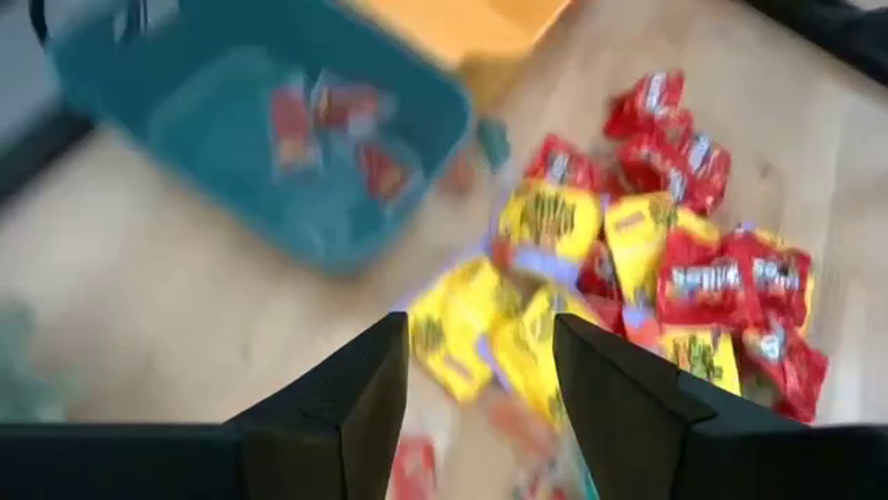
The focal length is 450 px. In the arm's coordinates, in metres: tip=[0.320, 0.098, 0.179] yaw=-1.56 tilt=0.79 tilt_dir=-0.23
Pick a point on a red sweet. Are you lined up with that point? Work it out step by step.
Red sweet: at (779, 352)
Going straight down, the gripper lands at: (395, 403)
Gap right in the image: about 0.250 m
Gap up in the image: about 0.032 m
Image right, in the arm's axes = (cos(yaw), sin(yaw)) = (cos(-1.56), sin(-1.56)) = (0.011, -1.000)
Image up, in the arm's axes = (-sin(yaw), cos(yaw)) = (1.000, 0.011)
Move = gap right * image right + gap up * image up = 0.250 * (0.011, -1.000) + 0.032 * (1.000, 0.011) = (0.035, -0.250) m
New position = tip + move = (0.320, 0.098) + (0.035, -0.250) = (0.355, -0.152) m
Distance to move = sqrt(0.035^2 + (-0.250)^2) = 0.252 m
Lined up (within 0.02 m)? 0.252 >= 0.02, so no
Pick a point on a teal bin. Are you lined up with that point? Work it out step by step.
Teal bin: at (174, 77)
Going straight down, the gripper lands at: (395, 403)
Gap right in the image: about -0.163 m
Gap up in the image: about 0.204 m
Image right, in the arm's axes = (cos(yaw), sin(yaw)) = (cos(-1.56), sin(-1.56)) = (0.011, -1.000)
Image up, in the arm's axes = (-sin(yaw), cos(yaw)) = (1.000, 0.011)
Move = gap right * image right + gap up * image up = -0.163 * (0.011, -1.000) + 0.204 * (1.000, 0.011) = (0.202, 0.165) m
New position = tip + move = (0.320, 0.098) + (0.202, 0.165) = (0.522, 0.263) m
Distance to move = sqrt(0.202^2 + 0.165^2) = 0.261 m
Lined up (within 0.02 m)? 0.261 >= 0.02, so no
